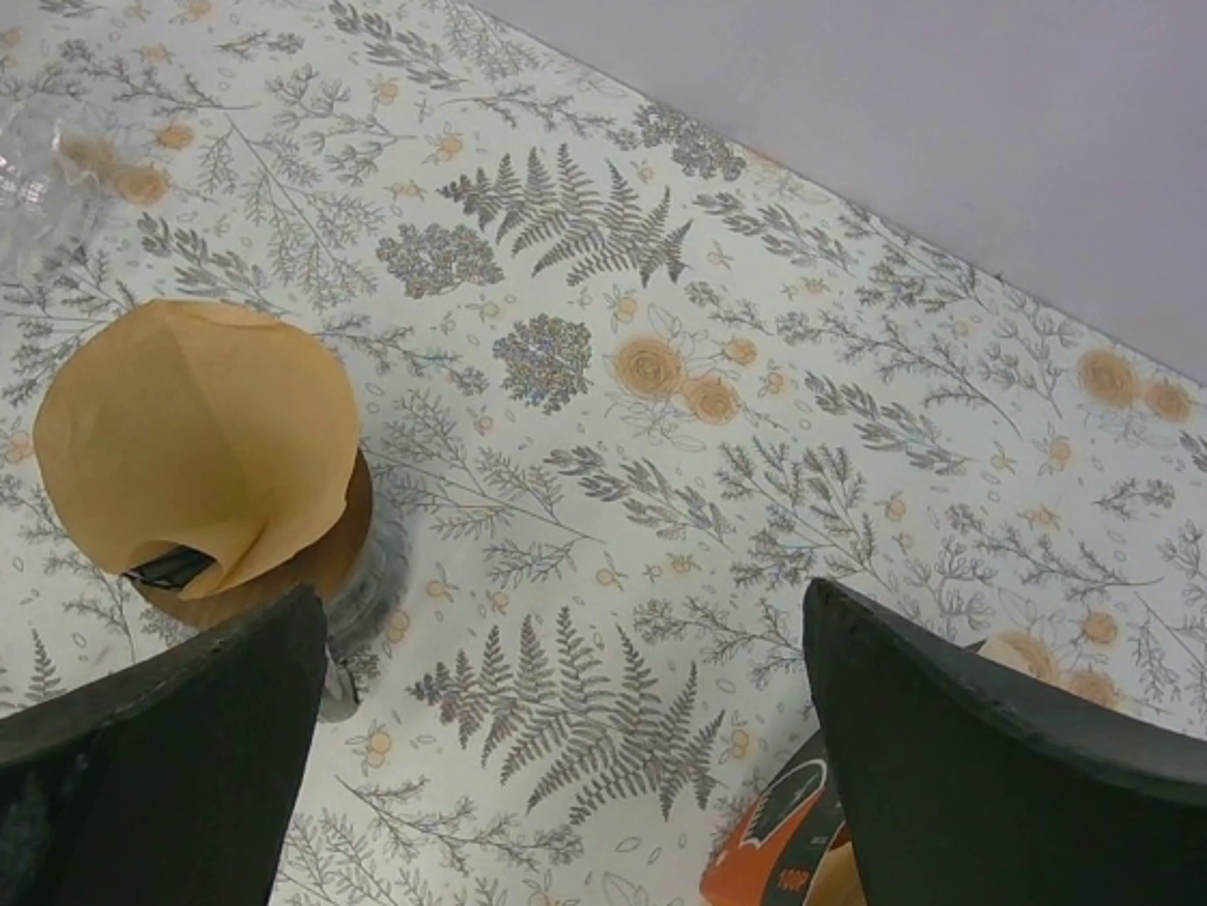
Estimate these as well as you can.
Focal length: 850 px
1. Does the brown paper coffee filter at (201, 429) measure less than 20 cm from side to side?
yes
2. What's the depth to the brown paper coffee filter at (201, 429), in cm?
30.1
